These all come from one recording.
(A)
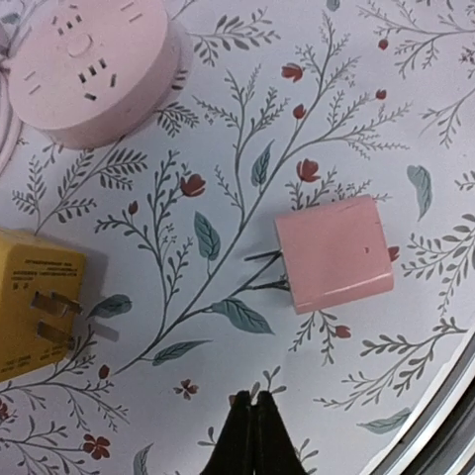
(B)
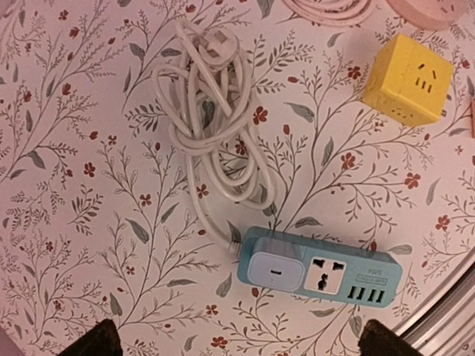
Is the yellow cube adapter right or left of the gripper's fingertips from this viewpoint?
Right.
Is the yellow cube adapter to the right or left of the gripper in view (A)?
Left.
